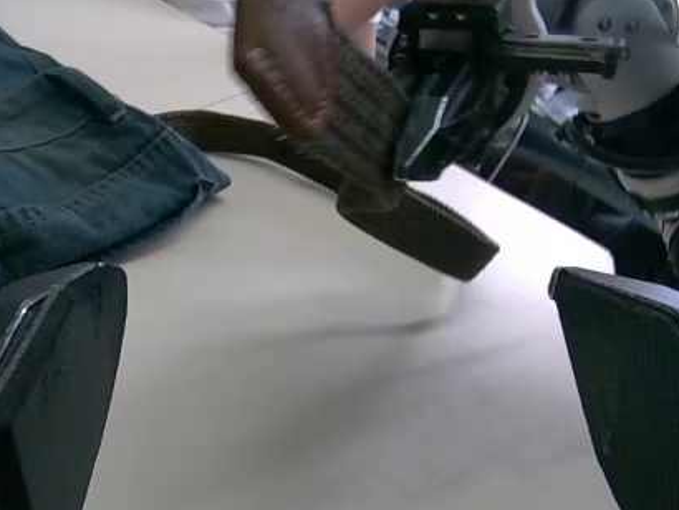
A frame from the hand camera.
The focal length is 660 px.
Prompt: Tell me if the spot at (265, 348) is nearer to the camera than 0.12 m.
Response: No.

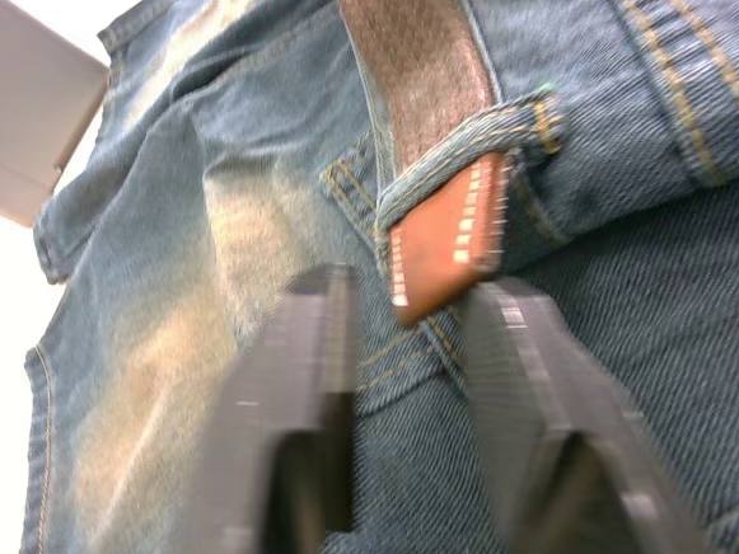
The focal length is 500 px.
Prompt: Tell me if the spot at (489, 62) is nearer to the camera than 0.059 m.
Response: No.

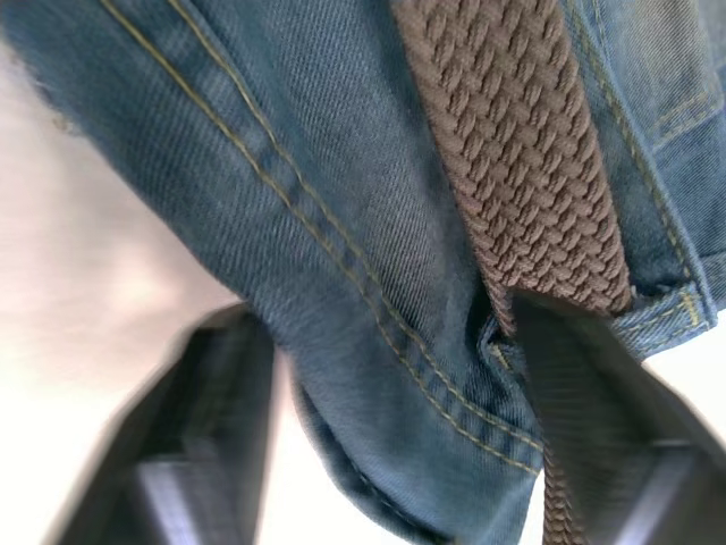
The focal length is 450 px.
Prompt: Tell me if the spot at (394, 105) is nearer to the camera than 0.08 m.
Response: No.

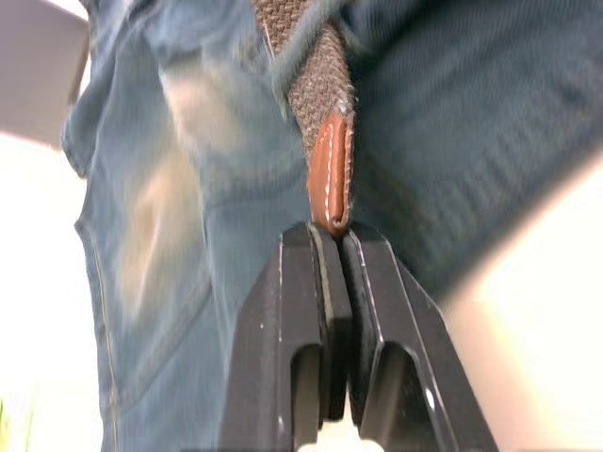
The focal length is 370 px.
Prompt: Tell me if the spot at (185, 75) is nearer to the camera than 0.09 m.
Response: No.

